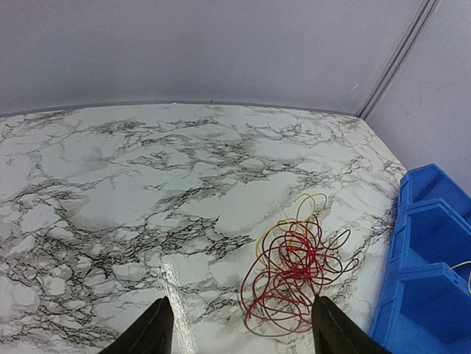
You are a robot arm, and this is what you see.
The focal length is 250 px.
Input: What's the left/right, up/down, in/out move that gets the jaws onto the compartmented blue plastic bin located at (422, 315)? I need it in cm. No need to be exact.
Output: right by 28, down by 21 and forward by 10
